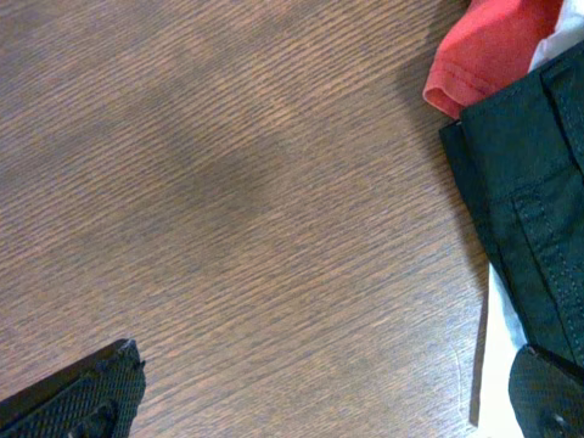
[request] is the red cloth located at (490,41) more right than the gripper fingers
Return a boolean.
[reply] True
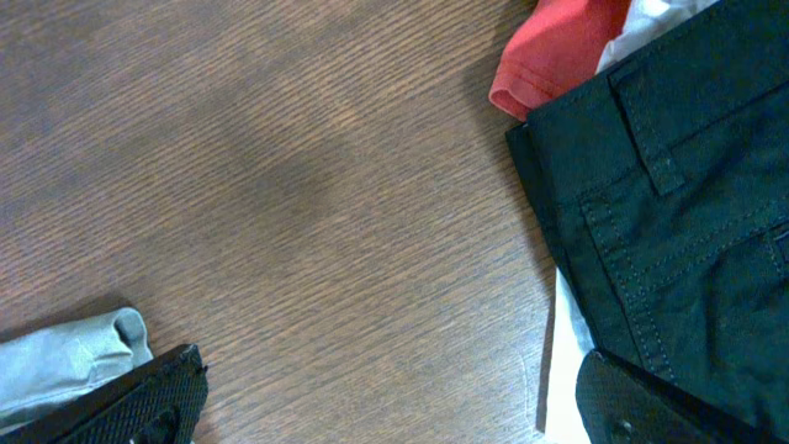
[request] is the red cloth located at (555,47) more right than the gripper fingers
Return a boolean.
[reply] True
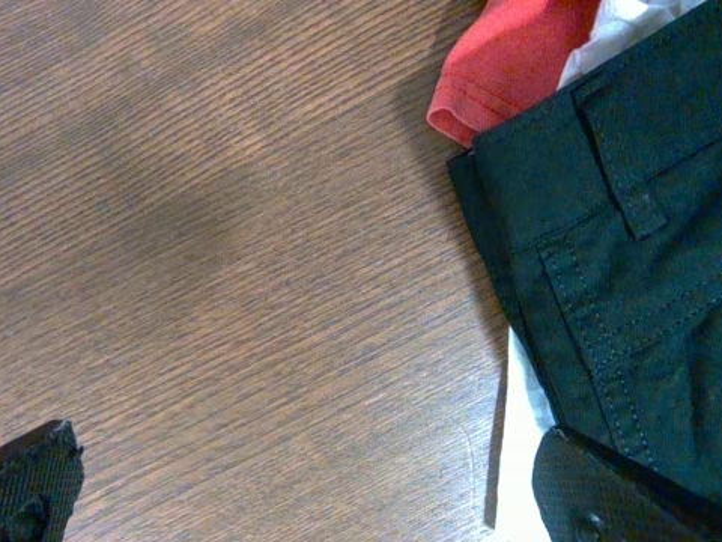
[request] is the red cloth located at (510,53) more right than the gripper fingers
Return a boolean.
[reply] True
